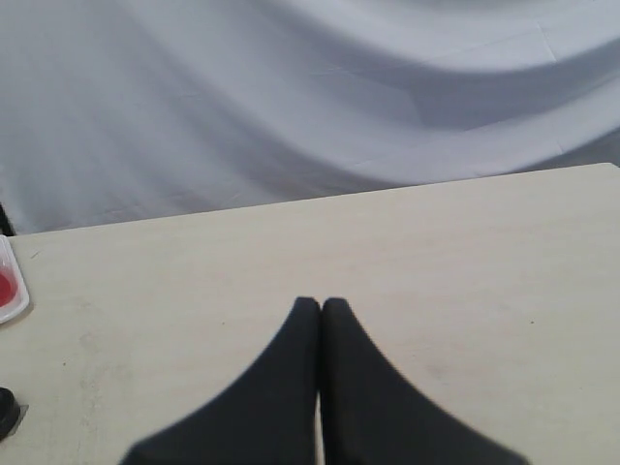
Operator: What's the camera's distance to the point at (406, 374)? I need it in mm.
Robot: Approx. 376mm.
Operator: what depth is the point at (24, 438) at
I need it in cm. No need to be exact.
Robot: Approx. 37cm.
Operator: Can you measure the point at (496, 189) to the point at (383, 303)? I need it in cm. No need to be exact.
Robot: Approx. 28cm.
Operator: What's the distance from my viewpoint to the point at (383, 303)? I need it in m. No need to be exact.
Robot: Approx. 0.46m.
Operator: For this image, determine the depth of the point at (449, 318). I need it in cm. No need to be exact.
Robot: Approx. 43cm.
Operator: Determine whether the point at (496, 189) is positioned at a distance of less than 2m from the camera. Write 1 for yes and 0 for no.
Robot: 1
